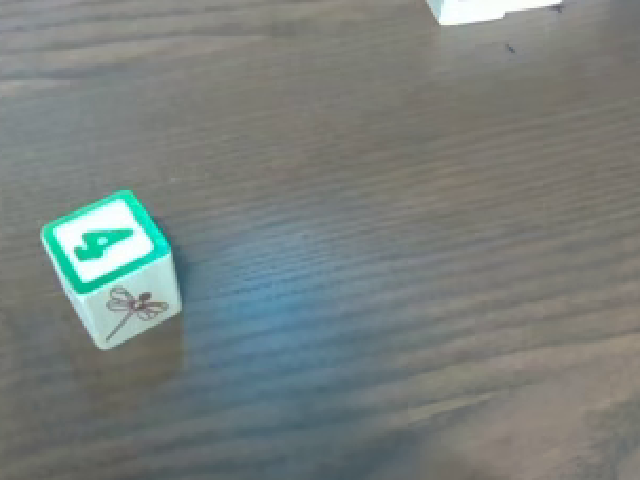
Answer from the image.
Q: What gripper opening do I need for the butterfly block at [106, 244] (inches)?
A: About 1.2 inches, judging by the image.
